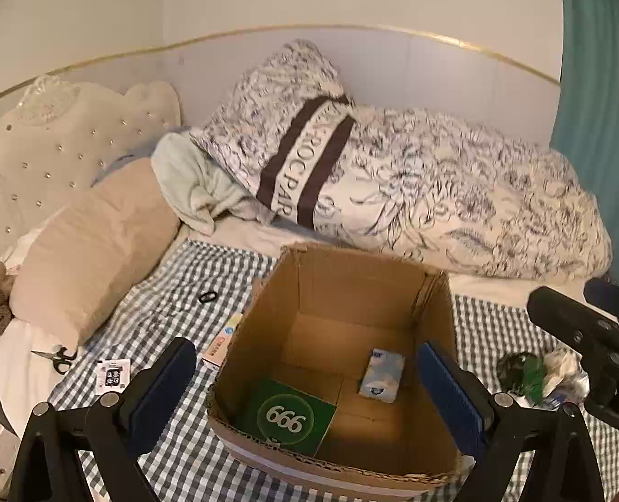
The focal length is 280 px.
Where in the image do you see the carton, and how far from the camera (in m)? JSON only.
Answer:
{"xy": [334, 474], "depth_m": 0.163}

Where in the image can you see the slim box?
[221,345]

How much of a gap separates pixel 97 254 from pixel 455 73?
1.343 m

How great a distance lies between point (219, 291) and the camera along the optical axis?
1.653ft

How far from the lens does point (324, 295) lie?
0.431 m

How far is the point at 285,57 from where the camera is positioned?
762 millimetres

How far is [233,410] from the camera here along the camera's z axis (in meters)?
0.247

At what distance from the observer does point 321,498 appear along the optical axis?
0.769 feet

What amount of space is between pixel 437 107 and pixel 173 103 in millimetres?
1384

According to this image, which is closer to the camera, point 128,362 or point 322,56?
point 128,362

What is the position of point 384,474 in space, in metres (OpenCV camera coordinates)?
(0.057, 0.165, 0.153)

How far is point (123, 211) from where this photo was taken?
1.767ft

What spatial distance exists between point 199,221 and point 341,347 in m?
0.454

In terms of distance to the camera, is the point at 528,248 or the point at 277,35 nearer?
the point at 528,248

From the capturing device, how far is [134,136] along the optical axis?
3.644 ft

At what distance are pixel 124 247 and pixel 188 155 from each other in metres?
0.299

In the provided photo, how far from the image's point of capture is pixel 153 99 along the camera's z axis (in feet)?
3.847

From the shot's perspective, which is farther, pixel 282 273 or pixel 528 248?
pixel 528 248

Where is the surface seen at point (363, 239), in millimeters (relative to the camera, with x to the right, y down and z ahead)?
(108, -24, 556)
